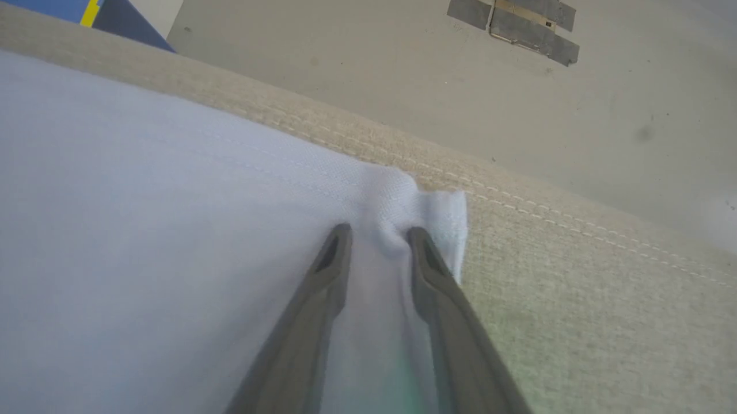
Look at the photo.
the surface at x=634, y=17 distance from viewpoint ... 51.2 centimeters
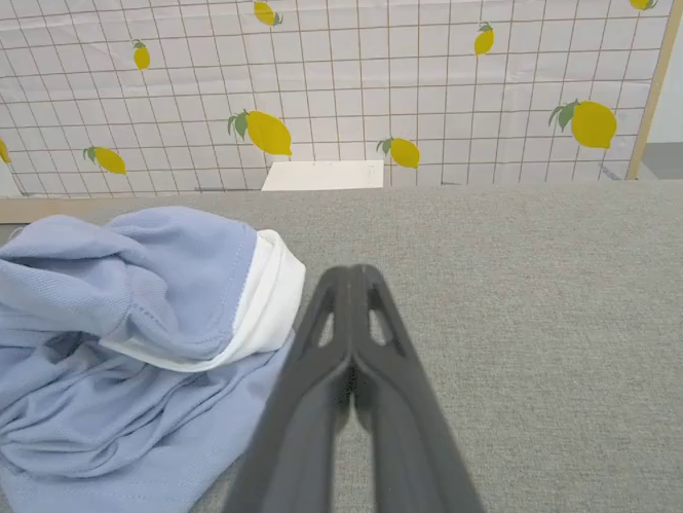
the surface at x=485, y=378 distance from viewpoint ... 26.2 centimeters
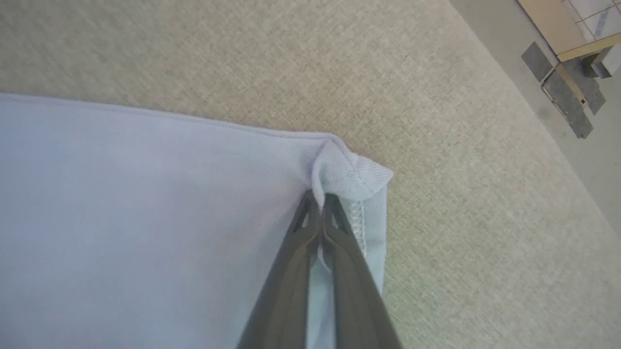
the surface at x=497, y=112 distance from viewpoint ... 11.3 centimeters
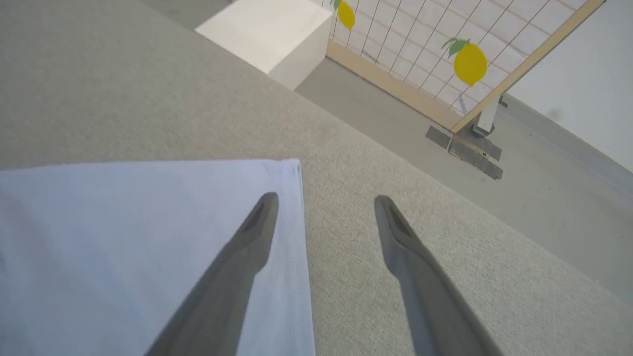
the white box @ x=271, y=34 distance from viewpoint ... 59.5 centimeters
